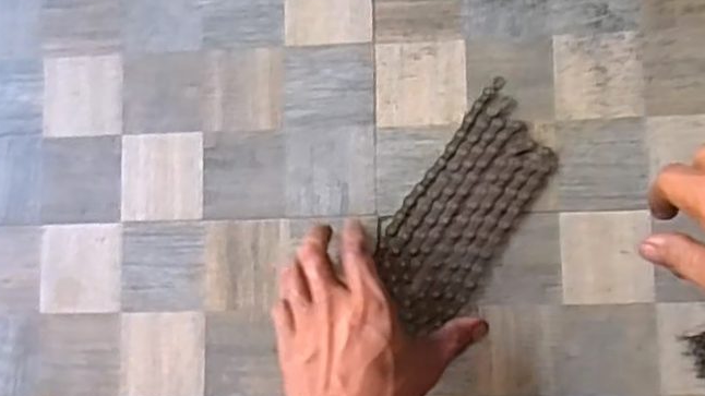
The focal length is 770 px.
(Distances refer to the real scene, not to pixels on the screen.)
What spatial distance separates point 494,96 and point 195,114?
23.1 cm

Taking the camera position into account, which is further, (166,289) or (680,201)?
(166,289)

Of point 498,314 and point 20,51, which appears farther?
point 20,51

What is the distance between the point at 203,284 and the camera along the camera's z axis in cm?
58.9

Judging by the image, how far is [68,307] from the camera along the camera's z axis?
1.968 ft

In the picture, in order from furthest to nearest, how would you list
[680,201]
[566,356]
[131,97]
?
[131,97]
[566,356]
[680,201]

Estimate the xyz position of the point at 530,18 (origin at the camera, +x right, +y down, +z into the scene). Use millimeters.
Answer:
(135, -137, 587)

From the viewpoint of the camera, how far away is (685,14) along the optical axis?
572 millimetres

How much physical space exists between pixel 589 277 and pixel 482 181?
4.10 inches

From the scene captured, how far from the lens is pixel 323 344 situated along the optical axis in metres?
0.49

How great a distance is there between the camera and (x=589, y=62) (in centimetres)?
57.8

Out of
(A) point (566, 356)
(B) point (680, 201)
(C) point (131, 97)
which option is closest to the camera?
(B) point (680, 201)

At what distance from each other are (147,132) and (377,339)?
25.8 centimetres

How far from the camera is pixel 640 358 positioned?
55.0cm

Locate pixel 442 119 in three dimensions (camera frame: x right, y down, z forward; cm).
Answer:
(6.8, -5.9, 58.4)

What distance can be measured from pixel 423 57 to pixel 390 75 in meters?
0.03

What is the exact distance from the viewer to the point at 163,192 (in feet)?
1.97

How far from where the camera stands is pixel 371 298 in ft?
1.63

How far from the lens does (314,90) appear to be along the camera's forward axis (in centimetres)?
59.9

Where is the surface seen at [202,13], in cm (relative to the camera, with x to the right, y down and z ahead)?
(-11.9, -14.6, 61.5)

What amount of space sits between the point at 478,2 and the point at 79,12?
0.32 metres

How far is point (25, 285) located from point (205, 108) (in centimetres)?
19.5

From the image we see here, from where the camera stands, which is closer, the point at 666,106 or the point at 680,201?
the point at 680,201
